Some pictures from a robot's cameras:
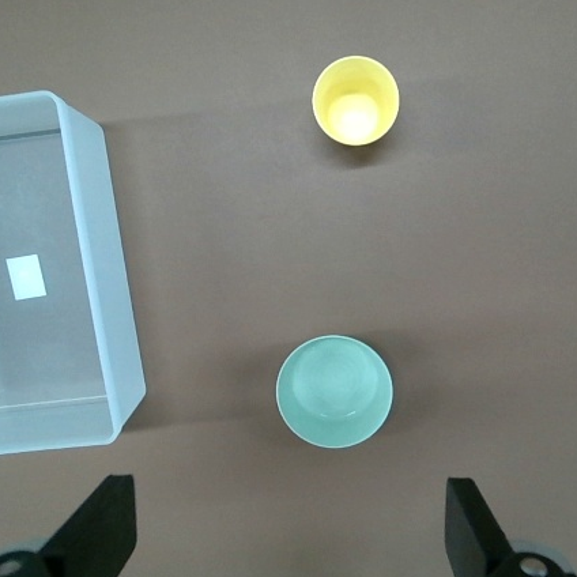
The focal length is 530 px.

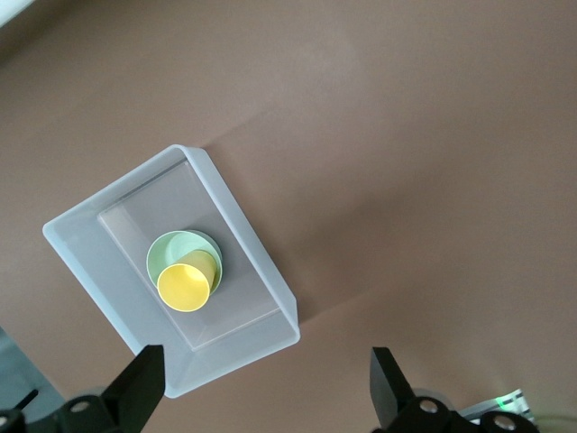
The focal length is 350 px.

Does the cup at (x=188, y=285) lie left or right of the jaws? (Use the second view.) left
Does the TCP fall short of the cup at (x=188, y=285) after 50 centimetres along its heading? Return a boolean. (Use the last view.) False
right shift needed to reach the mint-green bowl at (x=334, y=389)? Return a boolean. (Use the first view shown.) True
